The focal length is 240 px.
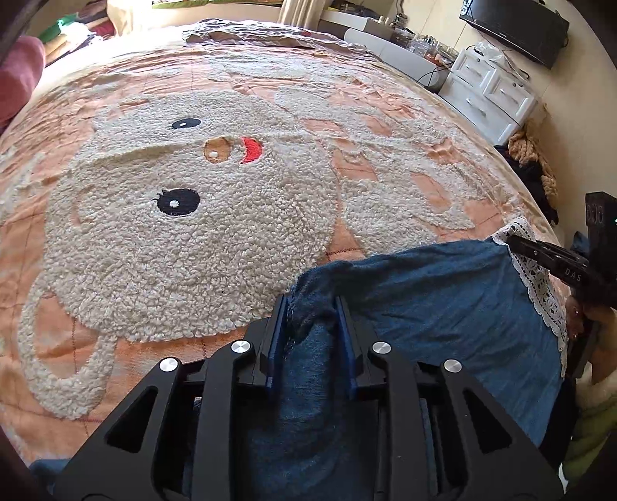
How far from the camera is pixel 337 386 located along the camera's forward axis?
0.290 ft

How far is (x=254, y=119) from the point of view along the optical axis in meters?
0.214

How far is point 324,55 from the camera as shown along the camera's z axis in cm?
50.1

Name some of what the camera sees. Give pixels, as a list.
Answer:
- wall television (517, 26)
- white lace hem (538, 284)

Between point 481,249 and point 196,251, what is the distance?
0.227 m

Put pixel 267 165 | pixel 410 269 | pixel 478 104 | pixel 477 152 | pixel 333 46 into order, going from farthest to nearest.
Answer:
pixel 478 104
pixel 333 46
pixel 477 152
pixel 267 165
pixel 410 269

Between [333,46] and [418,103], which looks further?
[333,46]

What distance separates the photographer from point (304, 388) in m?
0.085

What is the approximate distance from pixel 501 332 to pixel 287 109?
302 mm

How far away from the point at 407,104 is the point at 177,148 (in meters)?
0.432

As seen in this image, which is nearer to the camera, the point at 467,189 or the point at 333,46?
the point at 467,189

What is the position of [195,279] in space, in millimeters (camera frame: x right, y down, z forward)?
(-59, 18, 115)

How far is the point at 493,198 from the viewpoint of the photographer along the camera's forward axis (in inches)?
10.63

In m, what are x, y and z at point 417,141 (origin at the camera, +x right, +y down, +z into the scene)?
(0.155, -0.147, 0.288)

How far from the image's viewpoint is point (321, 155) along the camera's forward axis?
201 mm

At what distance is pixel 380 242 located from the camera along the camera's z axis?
161mm

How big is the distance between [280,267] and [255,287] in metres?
0.019

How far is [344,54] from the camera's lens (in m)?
0.587
